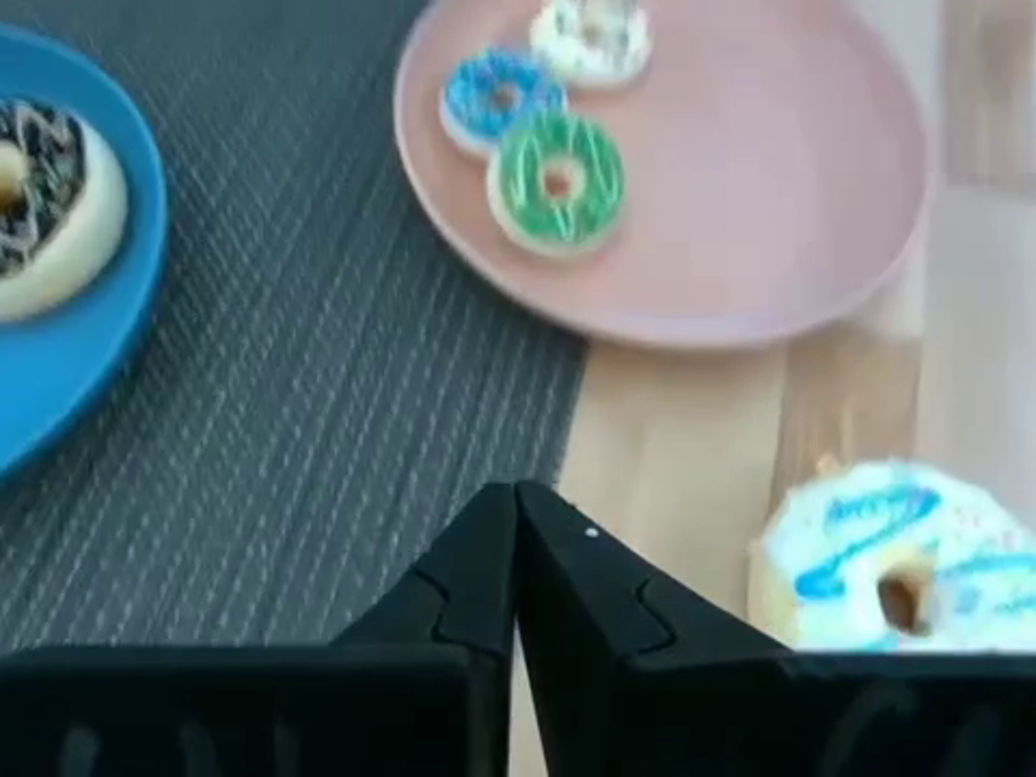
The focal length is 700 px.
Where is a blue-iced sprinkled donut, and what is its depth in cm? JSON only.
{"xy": [499, 87], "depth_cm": 24.8}
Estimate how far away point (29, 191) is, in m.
0.211
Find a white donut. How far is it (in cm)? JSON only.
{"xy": [888, 532], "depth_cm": 18.5}
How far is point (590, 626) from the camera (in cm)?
6.5
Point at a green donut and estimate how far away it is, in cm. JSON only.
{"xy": [557, 173], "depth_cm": 23.1}
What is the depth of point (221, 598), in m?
0.196
